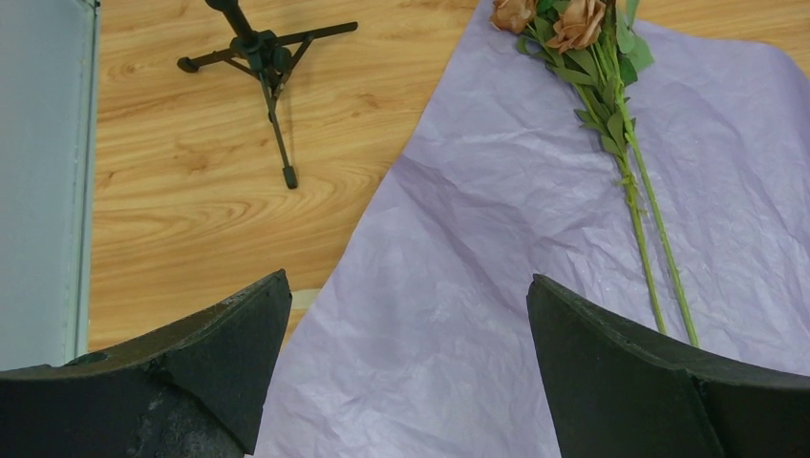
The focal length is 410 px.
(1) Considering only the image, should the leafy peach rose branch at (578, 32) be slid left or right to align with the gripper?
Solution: Left.
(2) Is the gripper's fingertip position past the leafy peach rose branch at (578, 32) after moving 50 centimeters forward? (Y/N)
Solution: Y.
